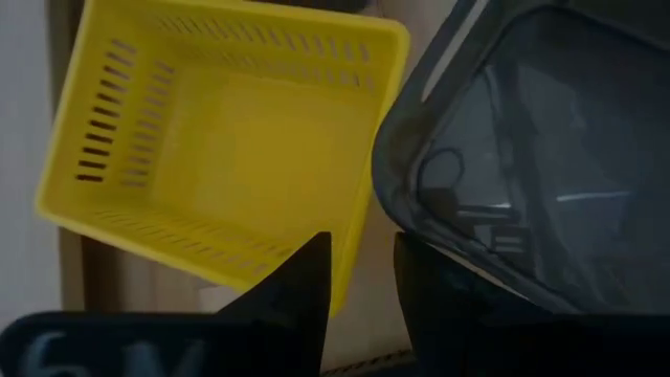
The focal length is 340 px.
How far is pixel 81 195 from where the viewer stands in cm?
17.8

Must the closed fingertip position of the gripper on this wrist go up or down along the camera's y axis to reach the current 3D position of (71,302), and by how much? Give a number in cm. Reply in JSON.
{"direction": "down", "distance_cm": 4.7}

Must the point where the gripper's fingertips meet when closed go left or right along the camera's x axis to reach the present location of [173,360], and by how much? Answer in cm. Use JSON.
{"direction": "left", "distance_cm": 2.7}

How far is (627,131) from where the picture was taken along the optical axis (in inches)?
6.17

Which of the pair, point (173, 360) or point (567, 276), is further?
point (567, 276)

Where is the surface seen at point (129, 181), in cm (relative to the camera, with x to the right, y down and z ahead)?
(-12.5, -0.6, 20.1)

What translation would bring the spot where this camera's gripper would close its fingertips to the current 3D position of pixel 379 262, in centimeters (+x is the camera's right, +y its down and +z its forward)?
(1.2, 1.8, 6.8)

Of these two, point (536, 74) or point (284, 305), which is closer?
point (284, 305)

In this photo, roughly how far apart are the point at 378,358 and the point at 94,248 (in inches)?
7.41

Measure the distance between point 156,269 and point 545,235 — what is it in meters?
0.22

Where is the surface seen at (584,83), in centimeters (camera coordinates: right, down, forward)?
(12.0, -5.2, 16.2)

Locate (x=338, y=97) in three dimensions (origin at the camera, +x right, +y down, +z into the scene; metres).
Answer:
(0.001, -0.052, 0.188)

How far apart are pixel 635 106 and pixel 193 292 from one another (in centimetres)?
25.0

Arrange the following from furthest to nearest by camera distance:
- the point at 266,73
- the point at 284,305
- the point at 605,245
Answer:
the point at 266,73 > the point at 605,245 > the point at 284,305

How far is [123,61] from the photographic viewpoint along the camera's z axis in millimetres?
181

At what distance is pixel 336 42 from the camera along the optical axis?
14.3 cm

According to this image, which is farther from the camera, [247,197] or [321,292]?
[247,197]

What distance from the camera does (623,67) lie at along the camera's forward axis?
0.522ft

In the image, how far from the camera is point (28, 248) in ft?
0.66

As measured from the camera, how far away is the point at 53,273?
199mm

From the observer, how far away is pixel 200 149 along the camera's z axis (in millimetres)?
203

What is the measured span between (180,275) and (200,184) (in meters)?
0.06

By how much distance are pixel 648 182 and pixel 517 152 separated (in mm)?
57

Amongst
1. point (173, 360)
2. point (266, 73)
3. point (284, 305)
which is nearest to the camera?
point (173, 360)

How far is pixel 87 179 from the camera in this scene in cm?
18.5

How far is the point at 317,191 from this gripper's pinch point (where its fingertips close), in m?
0.08

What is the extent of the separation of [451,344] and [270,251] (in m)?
0.12
